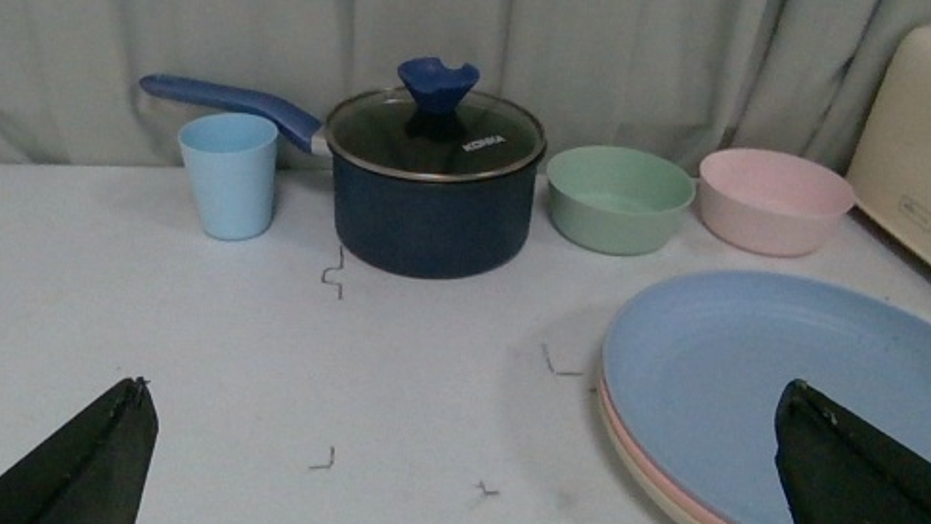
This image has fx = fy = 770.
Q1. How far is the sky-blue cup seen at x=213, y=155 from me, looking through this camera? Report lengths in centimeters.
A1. Estimated at 56.0 cm.

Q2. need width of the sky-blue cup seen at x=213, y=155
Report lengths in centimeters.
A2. About 6.4 cm across.

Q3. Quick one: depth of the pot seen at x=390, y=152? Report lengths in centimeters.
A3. Its depth is about 54.6 cm.

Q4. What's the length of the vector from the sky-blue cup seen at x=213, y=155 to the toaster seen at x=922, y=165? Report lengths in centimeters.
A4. I'd say 54.8 cm.

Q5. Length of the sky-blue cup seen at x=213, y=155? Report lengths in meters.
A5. Around 0.102 m, longest side.

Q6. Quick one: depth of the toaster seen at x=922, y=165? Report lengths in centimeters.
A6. 59.2 cm.

